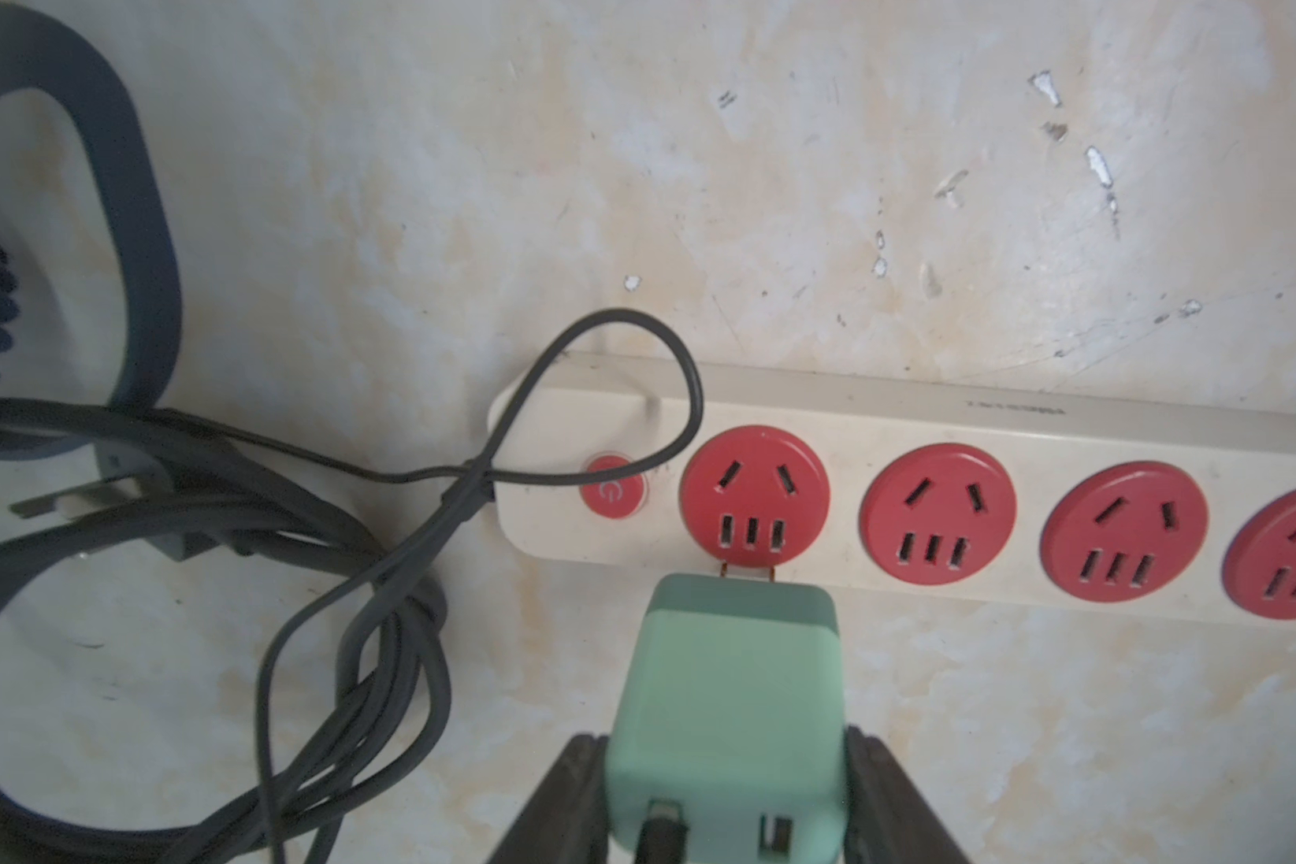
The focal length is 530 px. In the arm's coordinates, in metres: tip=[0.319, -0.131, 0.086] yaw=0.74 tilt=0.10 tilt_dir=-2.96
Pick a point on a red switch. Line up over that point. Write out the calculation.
Red switch: pixel (614, 498)
Where the gripper would land: (708, 747)
Gap right in the image ≈ -0.028 m
Gap up in the image ≈ 0.020 m
Image right, in the arm's axes = (cos(yaw), sin(yaw)) = (cos(0.74), sin(0.74)) = (0.738, 0.674)
Image up, in the arm's axes = (-sin(yaw), cos(yaw)) = (-0.674, 0.738)
Move = gap right × image right + gap up × image up = -0.028 × (0.738, 0.674) + 0.020 × (-0.674, 0.738) = (-0.034, -0.004) m
Target = tip + move = (0.319, -0.131) + (-0.034, -0.004) = (0.285, -0.135) m
Distance to move = √((-0.034)² + (-0.004)²) = 0.034 m
Lined up already (within 0.02 m)? 0.034 ≥ 0.02, so no
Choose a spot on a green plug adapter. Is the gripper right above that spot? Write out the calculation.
Green plug adapter: pixel (725, 745)
Where the gripper would land: (708, 747)
Gap right in the image ≈ 0.003 m
Gap up in the image ≈ 0.011 m
Image right, in the arm's axes = (cos(yaw), sin(yaw)) = (cos(0.74), sin(0.74)) = (0.738, 0.674)
Image up, in the arm's axes = (-sin(yaw), cos(yaw)) = (-0.674, 0.738)
Move = gap right × image right + gap up × image up = 0.003 × (0.738, 0.674) + 0.011 × (-0.674, 0.738) = (-0.005, 0.010) m
Target = tip + move = (0.319, -0.131) + (-0.005, 0.010) = (0.314, -0.121) m
Distance to move = √((-0.005)² + 0.010²) = 0.011 m
Lined up (within 0.02 m)? 0.011 < 0.02, so yes
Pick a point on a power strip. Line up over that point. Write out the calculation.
Power strip: pixel (1286, 466)
Where the gripper would land: (708, 747)
Gap right in the image ≈ 0.131 m
Gap up in the image ≈ 0.031 m
Image right, in the arm's axes = (cos(yaw), sin(yaw)) = (cos(0.74), sin(0.74)) = (0.738, 0.674)
Image up, in the arm's axes = (-sin(yaw), cos(yaw)) = (-0.674, 0.738)
Move = gap right × image right + gap up × image up = 0.131 × (0.738, 0.674) + 0.031 × (-0.674, 0.738) = (0.076, 0.111) m
Target = tip + move = (0.319, -0.131) + (0.076, 0.111) = (0.395, -0.020) m
Distance to move = √(0.076² + 0.111²) = 0.135 m
Lined up already (within 0.02 m)? 0.135 ≥ 0.02, so no
